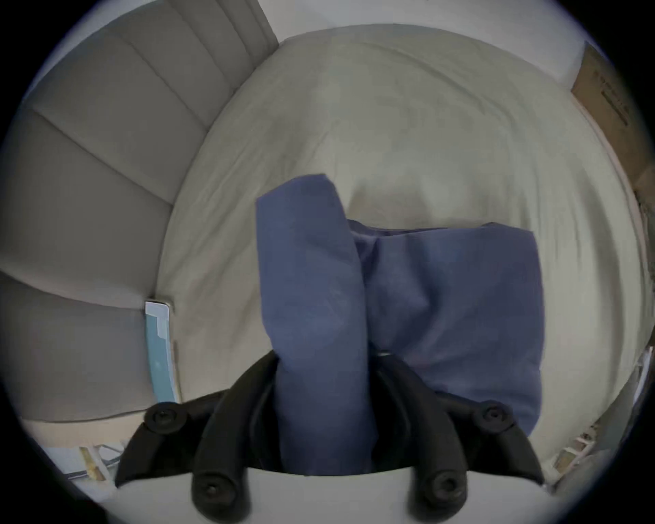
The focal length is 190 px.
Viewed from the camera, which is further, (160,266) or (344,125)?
(160,266)

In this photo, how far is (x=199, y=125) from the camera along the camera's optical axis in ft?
0.835

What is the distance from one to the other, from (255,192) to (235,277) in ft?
0.314

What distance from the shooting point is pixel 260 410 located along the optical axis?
5.6 cm

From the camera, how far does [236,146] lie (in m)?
0.234

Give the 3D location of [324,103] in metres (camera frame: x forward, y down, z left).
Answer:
(0.213, -0.224, 0.004)

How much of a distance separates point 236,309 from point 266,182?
5.38 inches

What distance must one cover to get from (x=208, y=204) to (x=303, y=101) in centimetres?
20.7

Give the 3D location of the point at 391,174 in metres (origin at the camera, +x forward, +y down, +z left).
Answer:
(0.163, -0.083, -0.060)

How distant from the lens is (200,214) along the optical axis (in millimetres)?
216

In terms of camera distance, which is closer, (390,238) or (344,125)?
(390,238)

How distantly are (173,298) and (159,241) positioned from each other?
0.332 ft

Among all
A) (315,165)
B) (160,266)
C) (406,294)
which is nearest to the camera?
(406,294)

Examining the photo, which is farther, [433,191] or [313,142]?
[313,142]

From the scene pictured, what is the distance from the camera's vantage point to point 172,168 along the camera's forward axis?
0.225 m

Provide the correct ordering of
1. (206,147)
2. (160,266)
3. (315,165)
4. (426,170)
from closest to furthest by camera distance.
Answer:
(426,170)
(315,165)
(160,266)
(206,147)

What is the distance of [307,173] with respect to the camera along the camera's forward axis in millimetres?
185

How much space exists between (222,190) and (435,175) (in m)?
0.245

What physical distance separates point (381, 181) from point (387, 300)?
106mm

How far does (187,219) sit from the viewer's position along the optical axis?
22.2 cm

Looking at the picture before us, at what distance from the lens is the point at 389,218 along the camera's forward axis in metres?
0.155

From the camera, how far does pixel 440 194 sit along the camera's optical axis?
0.148m

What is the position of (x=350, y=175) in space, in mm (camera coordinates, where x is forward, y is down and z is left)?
(172, -83, -22)
